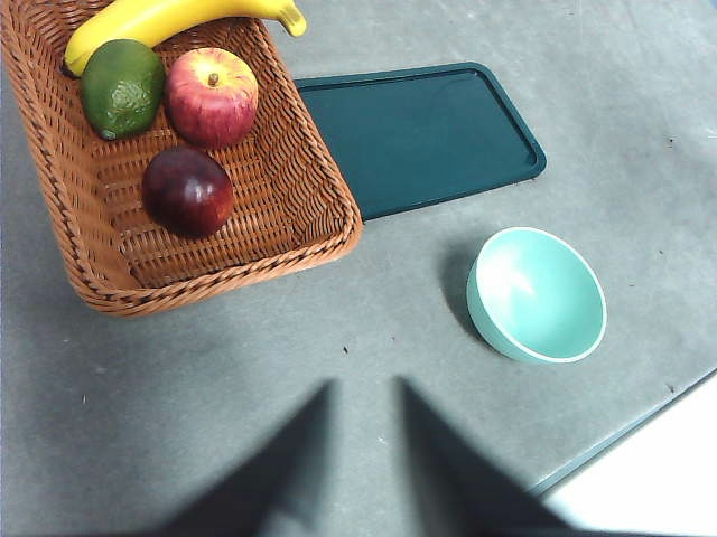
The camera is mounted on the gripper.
- The red-and-yellow streaked apple @ x=211, y=97 is how far from the bowl @ x=537, y=295? Use a full sentence.
- The bowl @ x=537, y=295 and the red-and-yellow streaked apple @ x=211, y=97 are 33.5 centimeters apart.
- Under 70 centimeters from the camera, the glossy dark maroon plum @ x=187, y=190?
- yes
- For this photo, is the brown woven wicker basket @ x=316, y=190 or the tray @ x=420, y=134 closer to the camera? Use a full sentence.
- Comparing how far the brown woven wicker basket @ x=316, y=190 and the tray @ x=420, y=134 are from the camera, the nearer is the brown woven wicker basket.
- Depth of the bowl @ x=537, y=295 from the viewer? Use a full sentence.
- From where the picture was taken, the bowl @ x=537, y=295 is about 48.6 centimeters away.
